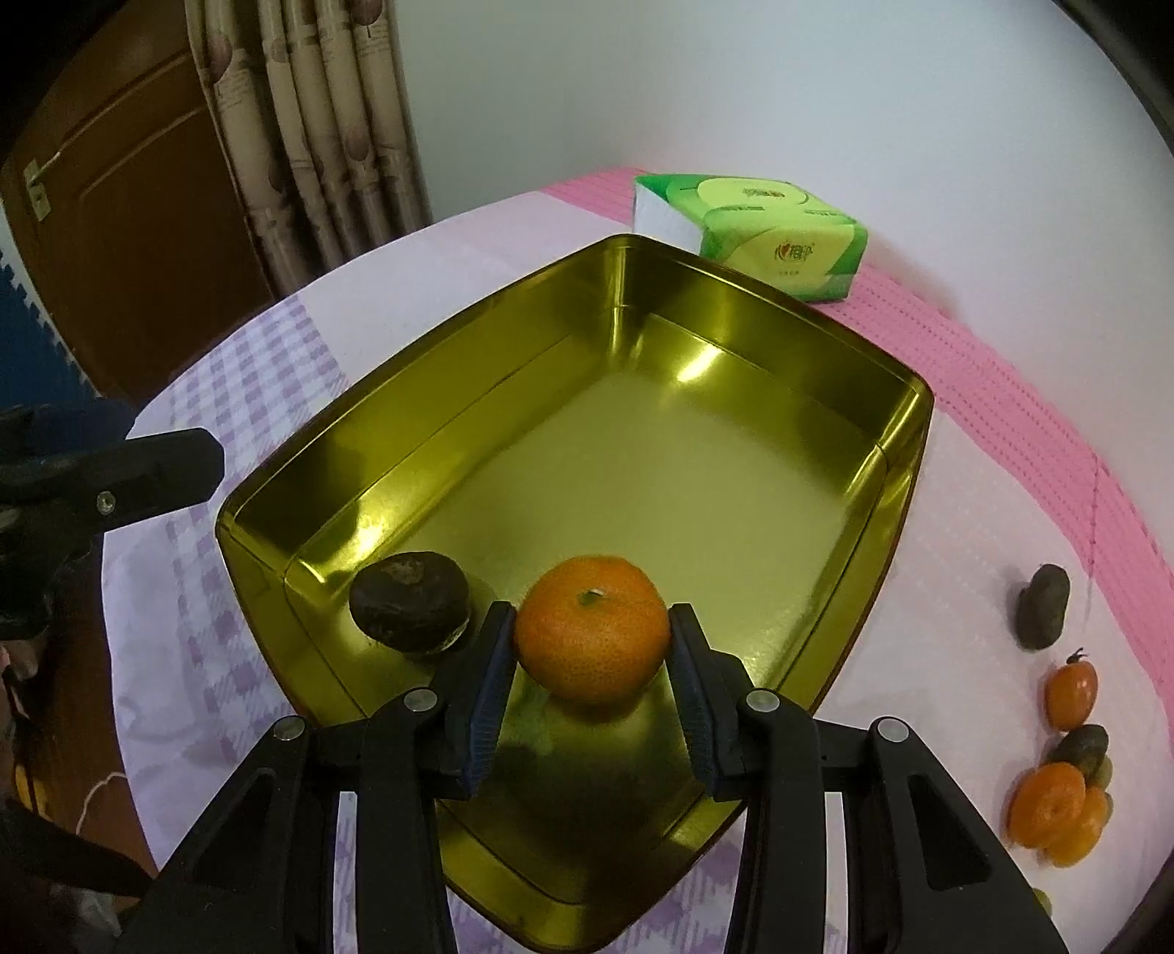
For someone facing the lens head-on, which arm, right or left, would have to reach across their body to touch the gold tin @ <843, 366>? right
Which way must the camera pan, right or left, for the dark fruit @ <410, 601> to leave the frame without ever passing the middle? right
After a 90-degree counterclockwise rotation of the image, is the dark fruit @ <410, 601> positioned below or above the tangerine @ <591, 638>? below
